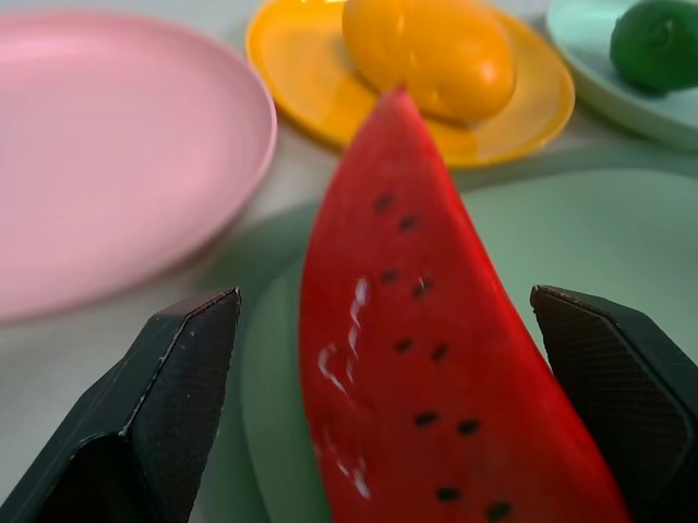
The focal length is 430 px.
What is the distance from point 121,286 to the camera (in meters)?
0.158

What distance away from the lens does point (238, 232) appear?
0.179m

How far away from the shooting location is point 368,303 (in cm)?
10.6

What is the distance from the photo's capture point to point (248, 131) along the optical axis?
0.208m

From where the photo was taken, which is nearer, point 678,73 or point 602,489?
point 602,489

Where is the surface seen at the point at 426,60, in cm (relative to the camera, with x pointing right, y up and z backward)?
(4.0, 10.4, -21.8)

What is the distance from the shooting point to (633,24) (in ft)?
0.881

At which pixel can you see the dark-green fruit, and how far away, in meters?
(654,43), 0.259 meters

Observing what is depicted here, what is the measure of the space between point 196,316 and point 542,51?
0.989ft

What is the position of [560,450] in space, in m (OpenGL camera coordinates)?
(0.034, -0.030, -0.068)

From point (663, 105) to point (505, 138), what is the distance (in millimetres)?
139

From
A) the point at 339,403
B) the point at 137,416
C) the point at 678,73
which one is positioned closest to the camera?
the point at 137,416

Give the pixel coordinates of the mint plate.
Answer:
(590, 65)

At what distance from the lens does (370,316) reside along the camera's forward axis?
10.4 cm

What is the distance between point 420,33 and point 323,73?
6.5cm

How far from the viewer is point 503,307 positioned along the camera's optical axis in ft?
0.269

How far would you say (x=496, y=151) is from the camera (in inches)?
8.94

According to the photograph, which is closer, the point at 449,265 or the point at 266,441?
the point at 449,265

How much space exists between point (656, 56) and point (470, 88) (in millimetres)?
141
